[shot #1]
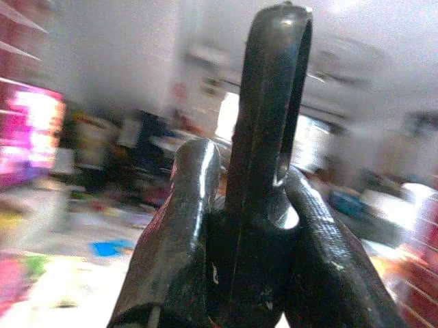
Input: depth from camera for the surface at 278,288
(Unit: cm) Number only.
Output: 6.4
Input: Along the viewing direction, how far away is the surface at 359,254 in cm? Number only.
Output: 5.8
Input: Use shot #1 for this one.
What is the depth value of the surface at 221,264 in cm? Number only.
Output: 6.5
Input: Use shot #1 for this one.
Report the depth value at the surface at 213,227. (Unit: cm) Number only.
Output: 6.5
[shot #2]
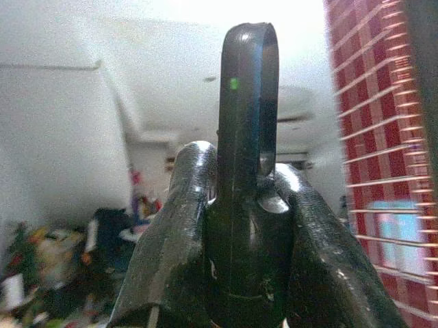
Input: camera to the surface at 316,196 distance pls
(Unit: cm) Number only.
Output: 7.0
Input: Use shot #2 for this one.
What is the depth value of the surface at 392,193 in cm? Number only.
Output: 46.5
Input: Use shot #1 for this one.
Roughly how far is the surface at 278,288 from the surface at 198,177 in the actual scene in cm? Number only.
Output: 3.3
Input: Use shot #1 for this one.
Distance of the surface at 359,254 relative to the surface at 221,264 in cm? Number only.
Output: 3.0
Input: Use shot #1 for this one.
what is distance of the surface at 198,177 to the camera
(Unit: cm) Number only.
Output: 7.4
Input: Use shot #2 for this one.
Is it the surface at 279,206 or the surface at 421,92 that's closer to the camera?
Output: surface at 279,206
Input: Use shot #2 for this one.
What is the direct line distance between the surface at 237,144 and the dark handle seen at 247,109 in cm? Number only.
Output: 0.8
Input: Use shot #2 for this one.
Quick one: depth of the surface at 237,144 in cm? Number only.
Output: 6.4
